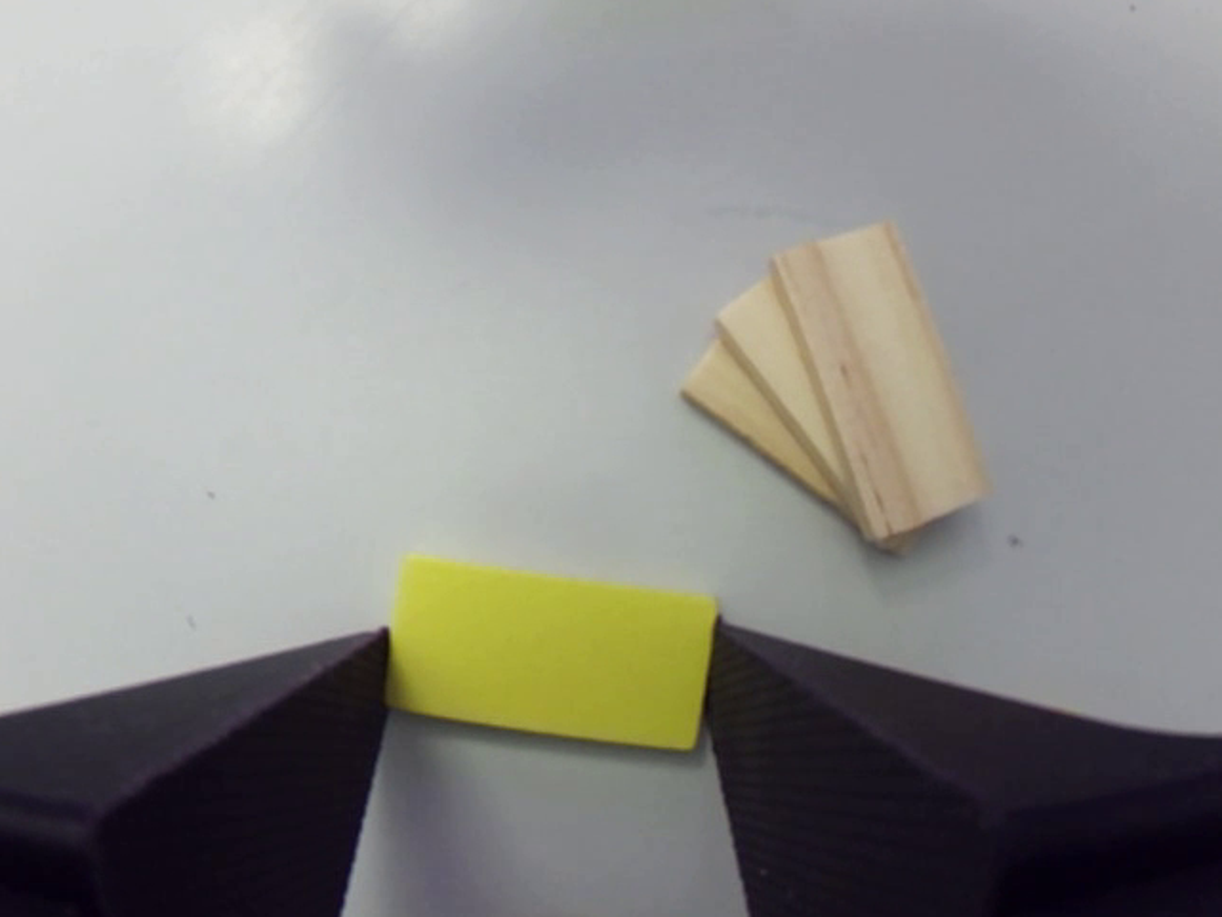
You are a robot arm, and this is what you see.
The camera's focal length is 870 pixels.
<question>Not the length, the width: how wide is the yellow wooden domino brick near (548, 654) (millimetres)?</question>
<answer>21 millimetres.</answer>
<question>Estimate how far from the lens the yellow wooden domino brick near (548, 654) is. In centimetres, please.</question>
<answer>11.1 centimetres.</answer>
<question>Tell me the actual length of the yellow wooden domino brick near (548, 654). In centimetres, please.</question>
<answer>4.2 centimetres.</answer>
